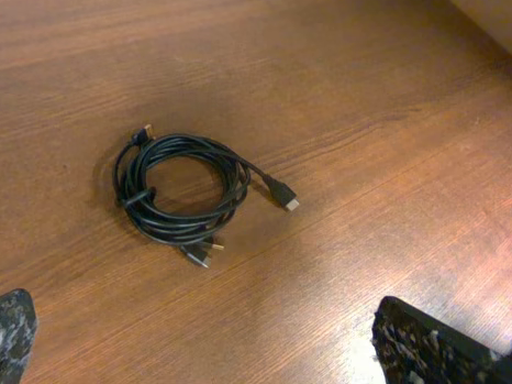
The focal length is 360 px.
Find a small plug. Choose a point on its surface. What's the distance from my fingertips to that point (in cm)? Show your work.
Where the fingertips would meet: at (208, 313), depth ≈ 9.5 cm
Small plug: at (282, 193), depth ≈ 42.0 cm
Ahead = object depth - fingertip depth = 42.0 - 9.5 = 32.5 cm
Right of the fingertips ≈ 8.4 cm
Down from the fingertips ≈ -2.7 cm
Total distance = sqrt(ahead^2 + right^2 + down^2) = sqrt(32.5^2 + 8.4^2 + (-2.7)^2) = 33.7 cm
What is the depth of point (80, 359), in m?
0.305
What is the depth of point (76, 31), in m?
0.487
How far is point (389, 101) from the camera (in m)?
0.578
